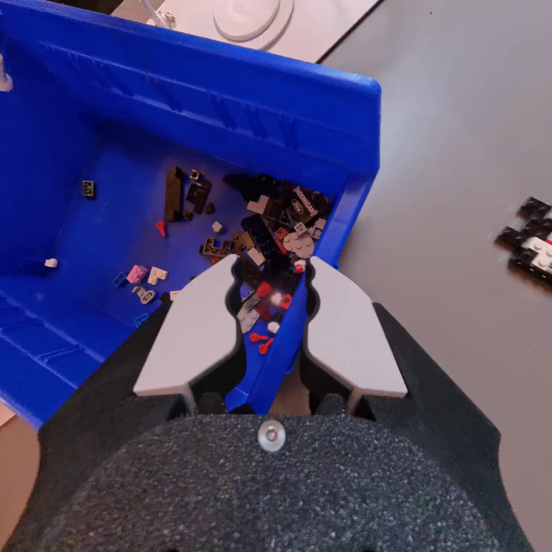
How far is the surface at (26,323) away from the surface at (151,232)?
The actual distance between the surface at (26,323) and the surface at (151,232) is close to 119mm.
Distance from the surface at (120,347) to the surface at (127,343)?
The real-world distance between the surface at (127,343) and the surface at (120,347) is approximately 2mm.
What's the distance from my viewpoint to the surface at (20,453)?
The surface at (20,453) lies at roughly 254mm from the camera.
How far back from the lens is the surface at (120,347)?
From the viewpoint of this photo, the surface at (120,347) is 72mm away.
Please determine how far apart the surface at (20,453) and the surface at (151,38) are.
The real-world distance between the surface at (20,453) and the surface at (151,38) is approximately 407mm.
